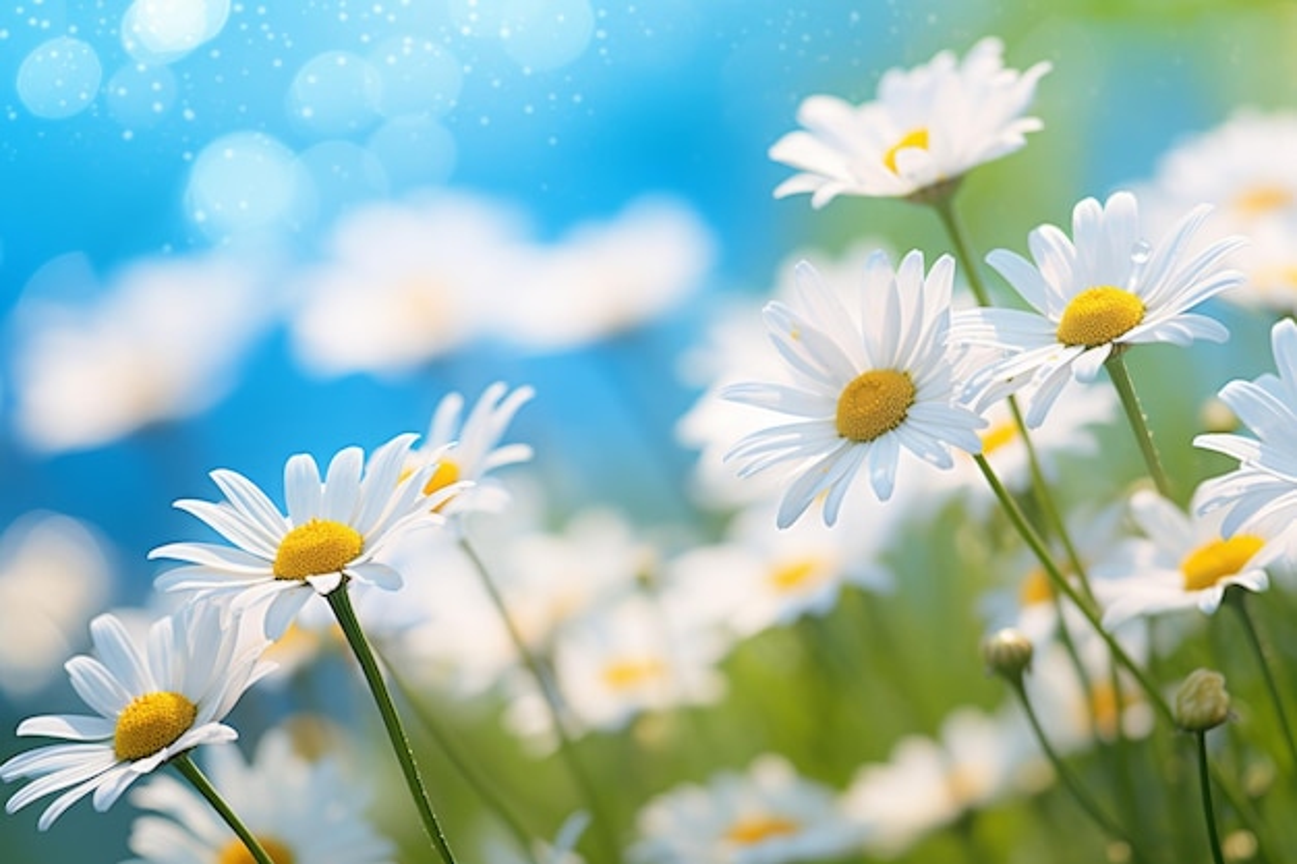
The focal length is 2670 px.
the yellow pollen disc at pixel (x=318, y=550) range from camera ... 389 mm
the yellow pollen disc at pixel (x=318, y=550)–the white daisy flower at pixel (x=303, y=535) distance ... 6 mm
farther one between the blurred white flower at pixel (x=912, y=127) and the white daisy flower at pixel (x=303, y=535) ... The blurred white flower
